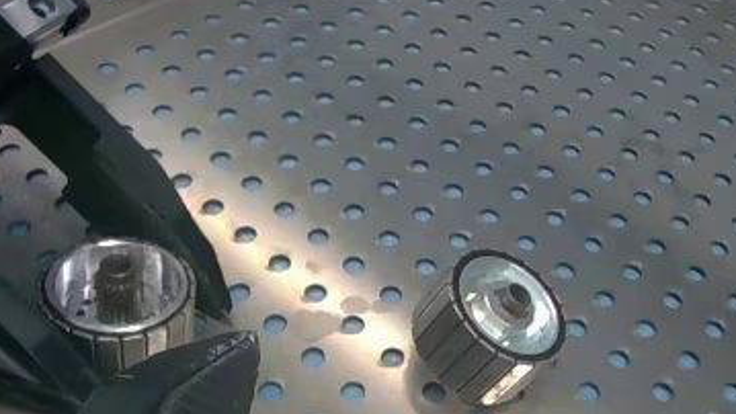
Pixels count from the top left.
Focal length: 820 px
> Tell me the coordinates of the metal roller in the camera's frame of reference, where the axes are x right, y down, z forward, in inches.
(0.5, 0.7, 8.5)
